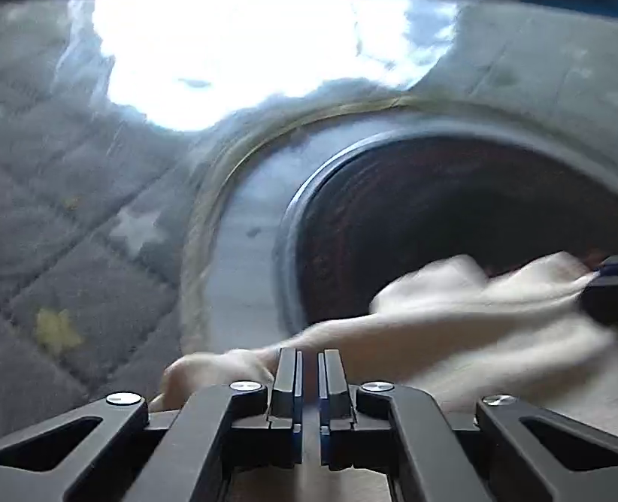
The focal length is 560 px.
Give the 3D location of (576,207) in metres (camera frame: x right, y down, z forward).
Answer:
(0.152, -0.024, 0.292)

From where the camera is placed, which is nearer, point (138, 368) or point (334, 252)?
point (138, 368)

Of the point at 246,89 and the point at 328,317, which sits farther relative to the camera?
the point at 246,89

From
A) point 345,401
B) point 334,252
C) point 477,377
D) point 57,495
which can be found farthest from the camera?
point 334,252

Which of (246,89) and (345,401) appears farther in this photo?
(246,89)

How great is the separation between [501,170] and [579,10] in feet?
5.420

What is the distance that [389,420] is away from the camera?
0.100 meters

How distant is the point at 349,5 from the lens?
44.5cm

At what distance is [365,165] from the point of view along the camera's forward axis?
0.949 ft

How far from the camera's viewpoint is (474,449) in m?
0.088

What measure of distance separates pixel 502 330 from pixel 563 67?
32.9 cm

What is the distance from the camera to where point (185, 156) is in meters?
0.273

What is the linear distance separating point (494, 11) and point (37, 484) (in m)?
0.550

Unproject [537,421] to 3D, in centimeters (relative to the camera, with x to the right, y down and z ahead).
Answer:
(3.8, 2.9, 8.5)

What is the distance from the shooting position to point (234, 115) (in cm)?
30.5

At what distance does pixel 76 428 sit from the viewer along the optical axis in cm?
8.6

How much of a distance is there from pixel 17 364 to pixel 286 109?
0.205 m

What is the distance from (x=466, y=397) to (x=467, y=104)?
0.233 metres

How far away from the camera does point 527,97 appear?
0.370 m

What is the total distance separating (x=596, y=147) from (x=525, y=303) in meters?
0.195

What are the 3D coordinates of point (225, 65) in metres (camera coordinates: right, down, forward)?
(-0.054, -0.119, 0.344)

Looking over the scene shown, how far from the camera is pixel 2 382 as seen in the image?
0.173 metres

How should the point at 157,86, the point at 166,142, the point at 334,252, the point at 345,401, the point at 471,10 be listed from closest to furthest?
1. the point at 345,401
2. the point at 334,252
3. the point at 166,142
4. the point at 157,86
5. the point at 471,10
